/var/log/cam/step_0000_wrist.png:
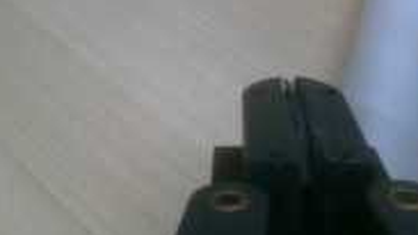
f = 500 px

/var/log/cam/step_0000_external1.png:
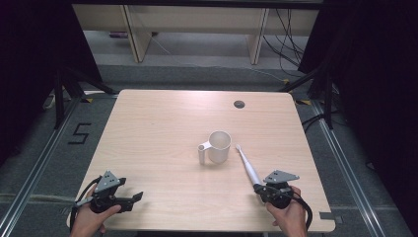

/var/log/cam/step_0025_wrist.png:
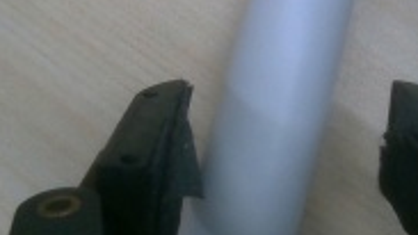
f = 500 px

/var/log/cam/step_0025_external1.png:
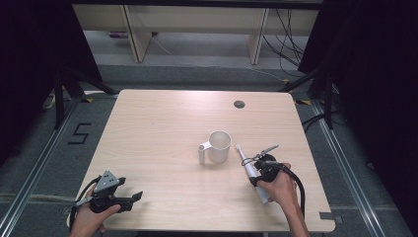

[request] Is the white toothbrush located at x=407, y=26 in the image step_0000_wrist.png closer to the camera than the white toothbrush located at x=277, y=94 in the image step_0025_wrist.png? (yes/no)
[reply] no
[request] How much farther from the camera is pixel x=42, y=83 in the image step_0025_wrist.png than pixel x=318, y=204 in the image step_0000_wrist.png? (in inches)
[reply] 2.2 inches
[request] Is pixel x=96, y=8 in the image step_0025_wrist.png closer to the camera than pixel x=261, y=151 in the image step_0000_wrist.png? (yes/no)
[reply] no
